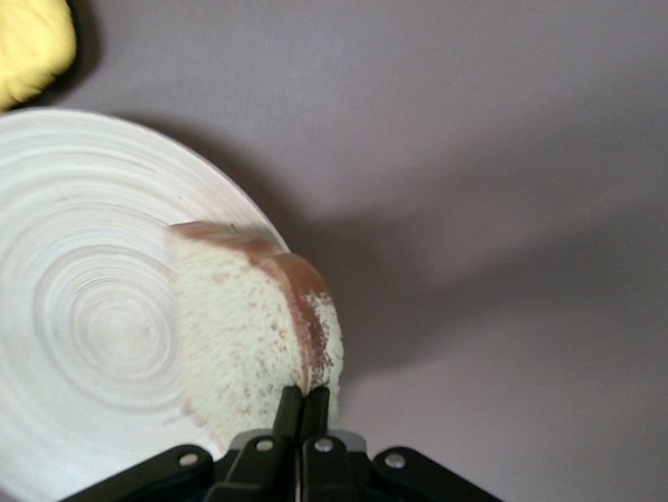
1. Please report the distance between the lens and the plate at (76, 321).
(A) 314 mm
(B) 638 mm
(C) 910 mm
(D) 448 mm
A
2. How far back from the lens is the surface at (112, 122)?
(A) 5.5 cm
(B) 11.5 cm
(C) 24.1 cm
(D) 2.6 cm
C
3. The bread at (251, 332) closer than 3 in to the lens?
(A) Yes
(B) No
B
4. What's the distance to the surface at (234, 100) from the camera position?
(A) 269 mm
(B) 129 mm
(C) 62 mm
A
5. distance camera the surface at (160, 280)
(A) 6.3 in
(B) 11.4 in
B
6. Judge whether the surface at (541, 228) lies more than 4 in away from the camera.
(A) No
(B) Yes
B
